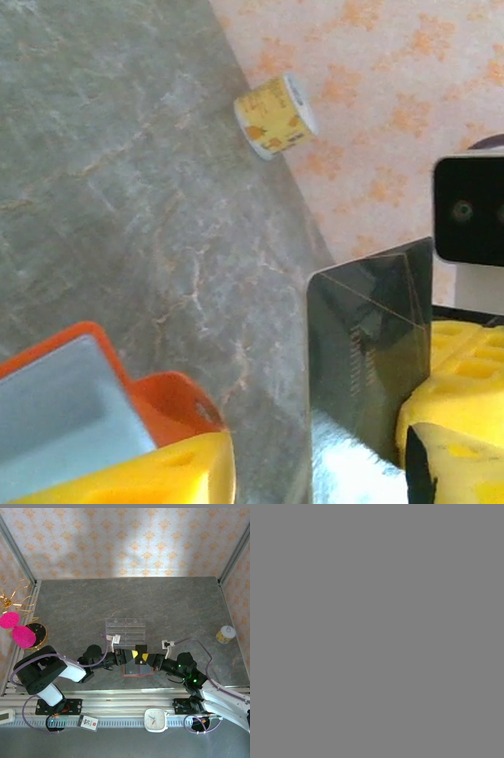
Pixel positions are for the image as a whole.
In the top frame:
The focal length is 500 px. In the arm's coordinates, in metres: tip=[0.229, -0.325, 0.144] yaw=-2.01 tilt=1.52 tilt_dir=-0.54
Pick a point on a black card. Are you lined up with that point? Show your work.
Black card: pixel (364, 329)
Spot straight below the gripper: (325, 452)
Gap right in the picture ≈ -0.010 m (measured in the arm's xy plane; from this camera angle, the point appears right of the landing spot)
Gap up in the picture ≈ 0.016 m
Picture right, in the arm's axes = (cos(yaw), sin(yaw)) = (cos(-2.01), sin(-2.01)) = (-0.425, -0.905)
Picture up, in the arm's axes = (-sin(yaw), cos(yaw)) = (0.905, -0.425)
Move = gap right × picture right + gap up × picture up = -0.010 × (-0.425, -0.905) + 0.016 × (0.905, -0.425) = (0.019, 0.002) m
Goal = tip + move = (0.229, -0.325) + (0.019, 0.002) = (0.248, -0.323) m
Distance to move = √(0.019² + 0.002²) = 0.019 m
Lined up (within 0.02 m)? 0.019 < 0.02, so yes
